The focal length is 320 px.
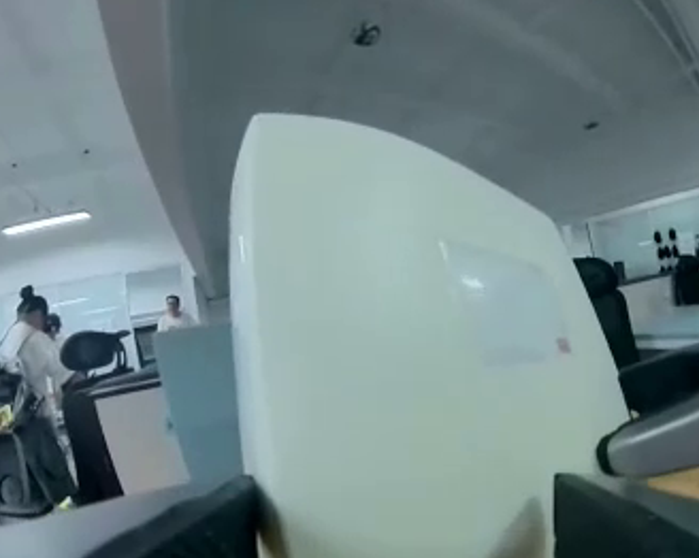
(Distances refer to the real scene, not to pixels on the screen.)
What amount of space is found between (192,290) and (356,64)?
3751 millimetres

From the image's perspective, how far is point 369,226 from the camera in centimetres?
10.4

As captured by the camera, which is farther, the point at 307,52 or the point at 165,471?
the point at 307,52

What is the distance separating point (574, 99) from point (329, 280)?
4896 millimetres

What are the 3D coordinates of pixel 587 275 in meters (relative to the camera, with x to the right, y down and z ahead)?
(0.913, -0.037, 1.041)

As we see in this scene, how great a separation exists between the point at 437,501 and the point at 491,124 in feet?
16.06

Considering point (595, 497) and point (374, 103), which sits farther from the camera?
point (374, 103)

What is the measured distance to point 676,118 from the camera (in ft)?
9.39

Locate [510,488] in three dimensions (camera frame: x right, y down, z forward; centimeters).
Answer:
(4.7, 6.4, 7.7)

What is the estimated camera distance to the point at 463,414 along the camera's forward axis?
8.5 centimetres

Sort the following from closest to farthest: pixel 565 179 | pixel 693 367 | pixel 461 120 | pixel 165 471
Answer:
pixel 693 367 < pixel 165 471 < pixel 461 120 < pixel 565 179

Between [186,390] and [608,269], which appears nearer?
[186,390]

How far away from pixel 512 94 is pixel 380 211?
4383 millimetres

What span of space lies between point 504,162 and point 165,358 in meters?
5.94

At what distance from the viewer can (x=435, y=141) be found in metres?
4.43

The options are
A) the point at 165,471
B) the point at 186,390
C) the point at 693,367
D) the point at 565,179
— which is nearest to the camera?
the point at 693,367

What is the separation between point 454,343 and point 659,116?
557.0 cm

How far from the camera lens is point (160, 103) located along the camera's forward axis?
4.599 ft

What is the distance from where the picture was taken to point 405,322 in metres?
0.09

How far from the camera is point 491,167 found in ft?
16.94

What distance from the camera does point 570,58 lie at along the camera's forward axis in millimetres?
2670

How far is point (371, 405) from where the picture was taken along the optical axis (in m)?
0.08

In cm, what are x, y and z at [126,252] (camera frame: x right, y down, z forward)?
(-329.9, -46.0, 447.9)
